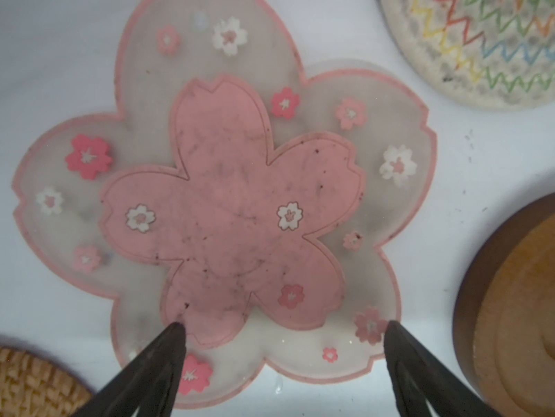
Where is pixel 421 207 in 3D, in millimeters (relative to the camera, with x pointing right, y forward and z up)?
(63, 99, 0)

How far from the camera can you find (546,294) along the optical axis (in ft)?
0.328

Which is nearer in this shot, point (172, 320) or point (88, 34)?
point (88, 34)

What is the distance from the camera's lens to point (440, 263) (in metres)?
0.104

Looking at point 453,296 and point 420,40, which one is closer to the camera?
point 420,40

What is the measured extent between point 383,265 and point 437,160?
0.048 metres

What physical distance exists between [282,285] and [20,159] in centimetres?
11.1

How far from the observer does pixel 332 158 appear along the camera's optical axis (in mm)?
94

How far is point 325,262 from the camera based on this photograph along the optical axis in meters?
0.103

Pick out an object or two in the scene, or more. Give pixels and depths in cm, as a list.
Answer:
- pink flower coaster (229, 202): 9.6 cm
- tan rattan round (9, 378): 10.2 cm
- brown disc (550, 307): 10.1 cm
- beige woven round (496, 54): 8.4 cm

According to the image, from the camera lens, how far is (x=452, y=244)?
0.103m

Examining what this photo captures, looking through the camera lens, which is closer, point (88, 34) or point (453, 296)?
point (88, 34)

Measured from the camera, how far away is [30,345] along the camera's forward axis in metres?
0.105

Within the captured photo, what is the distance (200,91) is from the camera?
86 millimetres

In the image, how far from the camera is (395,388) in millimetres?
87

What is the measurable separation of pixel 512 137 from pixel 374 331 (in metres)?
0.099

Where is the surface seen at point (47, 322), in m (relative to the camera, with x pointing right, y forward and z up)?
(-0.097, 0.103, -0.045)

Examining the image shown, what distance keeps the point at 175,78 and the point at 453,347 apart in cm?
16.5
